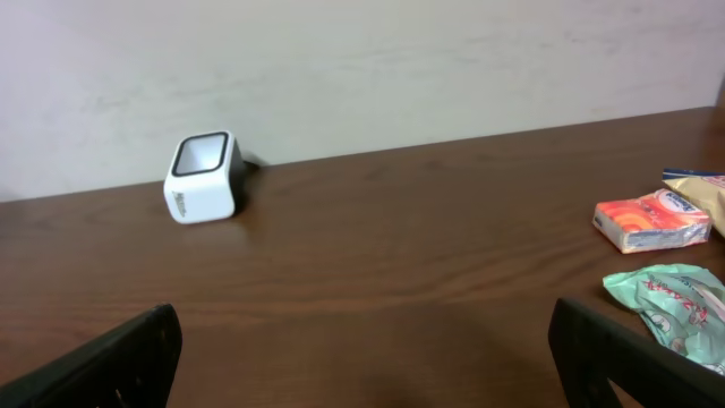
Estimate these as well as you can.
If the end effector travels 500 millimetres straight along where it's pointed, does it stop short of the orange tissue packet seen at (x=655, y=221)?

no

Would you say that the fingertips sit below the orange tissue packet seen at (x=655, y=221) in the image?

yes

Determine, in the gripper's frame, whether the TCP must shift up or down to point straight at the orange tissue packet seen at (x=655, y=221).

down

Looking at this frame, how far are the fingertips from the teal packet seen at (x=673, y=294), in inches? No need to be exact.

11 inches

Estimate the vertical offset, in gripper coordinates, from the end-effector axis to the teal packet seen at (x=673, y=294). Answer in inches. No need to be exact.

down 4 inches

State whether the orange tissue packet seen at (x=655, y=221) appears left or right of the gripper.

right

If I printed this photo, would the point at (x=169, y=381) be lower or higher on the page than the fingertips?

lower

